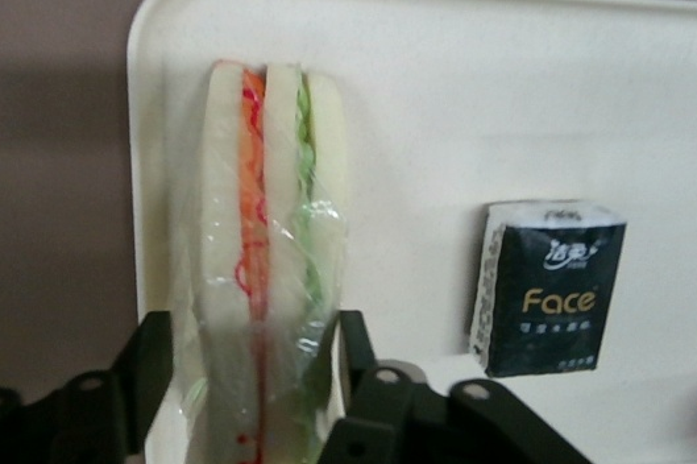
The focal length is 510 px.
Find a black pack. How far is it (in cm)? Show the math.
Location: (548, 288)
Edges: (534, 375), (559, 202)
Size in pixels = √((559 - 534)² + (375 - 202)²) = 175 px
True size ≈ 7.7 cm
Depth = focal length × true size / size in pixels = 510 × 7.7 / 175 = 22.4 cm
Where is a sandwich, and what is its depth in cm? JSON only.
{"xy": [270, 239], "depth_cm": 14.9}
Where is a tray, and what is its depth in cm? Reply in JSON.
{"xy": [554, 94], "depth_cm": 22.0}
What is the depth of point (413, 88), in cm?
21.1
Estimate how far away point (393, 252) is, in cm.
22.9
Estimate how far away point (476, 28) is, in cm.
20.8
